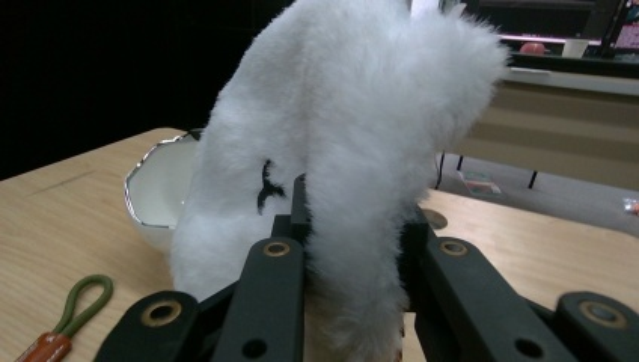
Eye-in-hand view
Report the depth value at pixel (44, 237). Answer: 35.1 centimeters
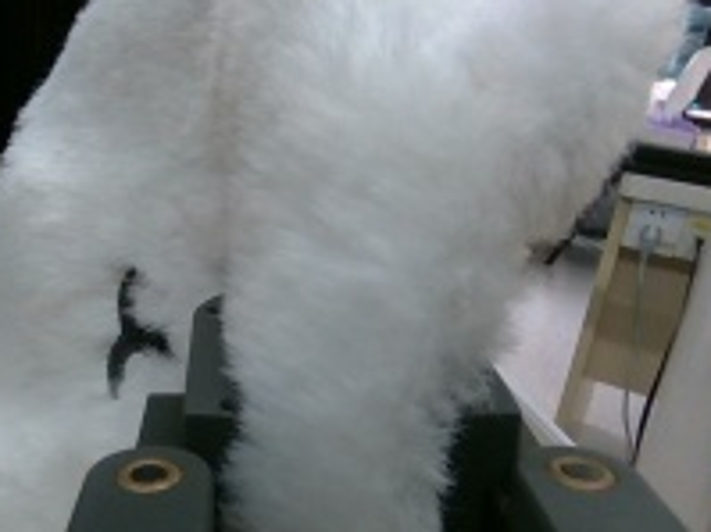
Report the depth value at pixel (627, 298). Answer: 144.0 centimeters
